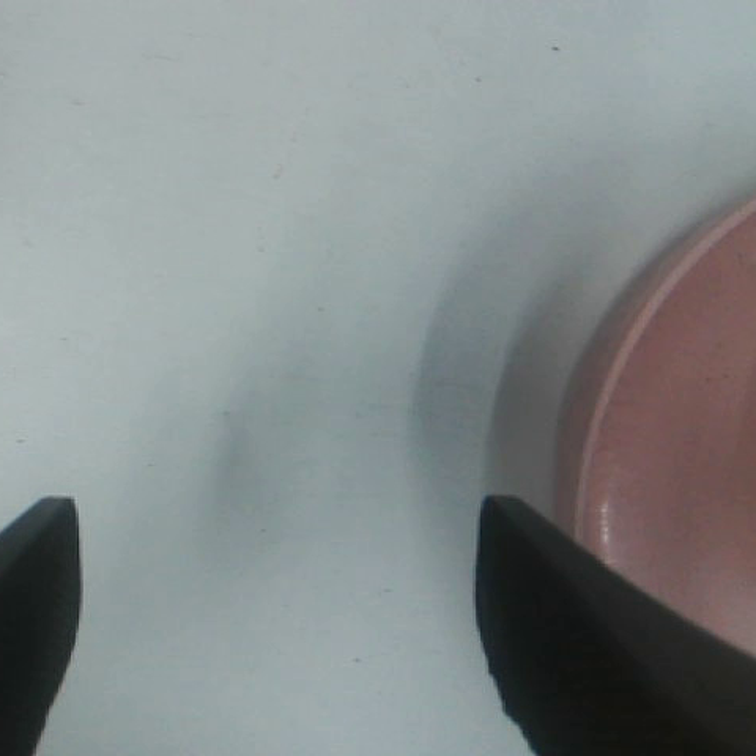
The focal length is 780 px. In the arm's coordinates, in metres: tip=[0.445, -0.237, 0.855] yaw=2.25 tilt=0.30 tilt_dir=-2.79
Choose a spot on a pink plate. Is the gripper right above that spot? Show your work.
Pink plate: at (690, 474)
Spot straight below the gripper: (235, 425)
Offset right in the image ≈ 0.136 m
Offset up in the image ≈ -0.016 m
Image right, in the arm's axes = (cos(yaw), sin(yaw)) = (cos(2.25), sin(2.25)) = (-0.628, 0.778)
Image up, in the arm's axes = (-sin(yaw), cos(yaw)) = (-0.778, -0.628)
Move = offset right × image right + offset up × image up = 0.136 × (-0.628, 0.778) + (-0.016) × (-0.778, -0.628) = (-0.073, 0.116) m
Target = tip + move = (0.445, -0.237) + (-0.073, 0.116) = (0.372, -0.121) m
Distance to move = √((-0.073)² + 0.116²) = 0.137 m
Lined up (within 0.02 m)? 0.137 ≥ 0.02, so no
